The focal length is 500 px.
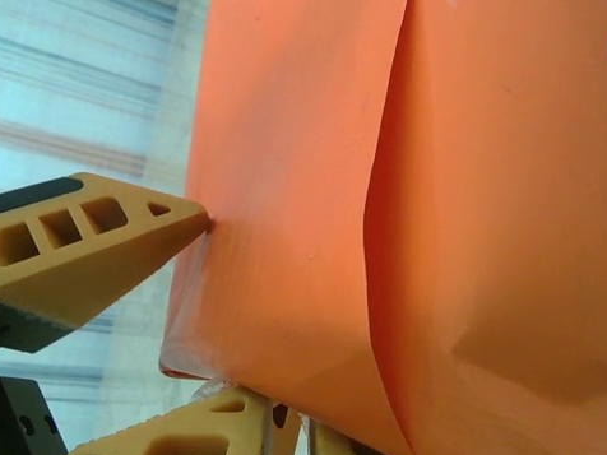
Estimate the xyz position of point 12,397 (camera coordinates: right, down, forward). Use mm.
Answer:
(-85, 50, 144)

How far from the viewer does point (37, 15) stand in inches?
25.31

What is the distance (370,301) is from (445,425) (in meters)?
0.02

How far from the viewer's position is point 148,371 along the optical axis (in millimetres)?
455

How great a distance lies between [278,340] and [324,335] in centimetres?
1.6

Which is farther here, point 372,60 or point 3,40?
point 3,40

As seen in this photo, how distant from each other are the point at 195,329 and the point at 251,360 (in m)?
0.04

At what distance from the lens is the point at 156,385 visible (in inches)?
16.54

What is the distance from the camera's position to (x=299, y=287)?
0.08 metres

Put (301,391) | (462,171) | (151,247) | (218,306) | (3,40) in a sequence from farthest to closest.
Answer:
(3,40) → (151,247) → (218,306) → (301,391) → (462,171)

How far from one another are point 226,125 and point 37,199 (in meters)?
0.06

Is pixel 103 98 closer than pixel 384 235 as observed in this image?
No

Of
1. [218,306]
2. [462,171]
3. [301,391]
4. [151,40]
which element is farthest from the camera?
[151,40]

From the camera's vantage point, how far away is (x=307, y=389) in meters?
0.07

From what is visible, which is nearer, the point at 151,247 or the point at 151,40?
the point at 151,247

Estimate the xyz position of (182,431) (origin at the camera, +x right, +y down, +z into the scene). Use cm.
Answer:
(-1.7, 2.9, 7.2)

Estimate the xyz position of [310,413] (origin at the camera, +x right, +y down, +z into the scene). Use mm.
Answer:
(1, 28, 77)

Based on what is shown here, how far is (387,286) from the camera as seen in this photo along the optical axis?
6.1 centimetres

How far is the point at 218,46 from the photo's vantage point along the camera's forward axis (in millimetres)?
176

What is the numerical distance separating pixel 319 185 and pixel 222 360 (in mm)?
47

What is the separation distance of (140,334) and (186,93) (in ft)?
0.85

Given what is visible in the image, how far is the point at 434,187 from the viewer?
5.8cm

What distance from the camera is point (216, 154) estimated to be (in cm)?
15.6
